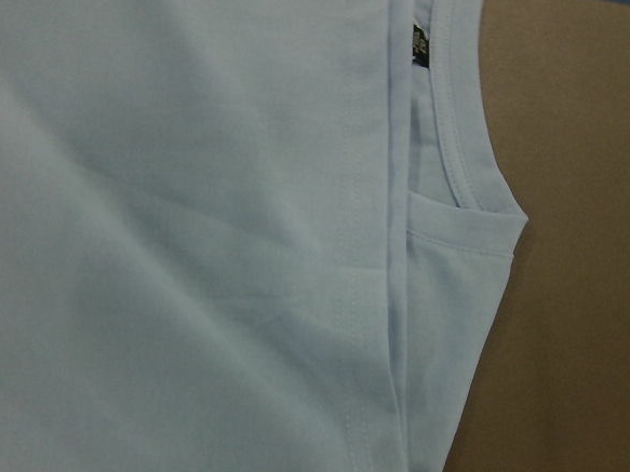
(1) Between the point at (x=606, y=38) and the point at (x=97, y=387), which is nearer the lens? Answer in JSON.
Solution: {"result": "point at (x=97, y=387)"}
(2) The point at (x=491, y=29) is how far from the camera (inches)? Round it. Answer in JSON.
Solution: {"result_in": 10}
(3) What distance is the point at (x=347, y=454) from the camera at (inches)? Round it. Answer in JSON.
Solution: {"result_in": 7}
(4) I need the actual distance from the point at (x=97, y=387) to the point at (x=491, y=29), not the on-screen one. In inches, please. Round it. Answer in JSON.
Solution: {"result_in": 9}
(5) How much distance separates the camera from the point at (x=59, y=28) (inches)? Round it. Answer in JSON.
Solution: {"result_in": 9}
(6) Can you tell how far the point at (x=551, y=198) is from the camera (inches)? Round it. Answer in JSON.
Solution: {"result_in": 9}
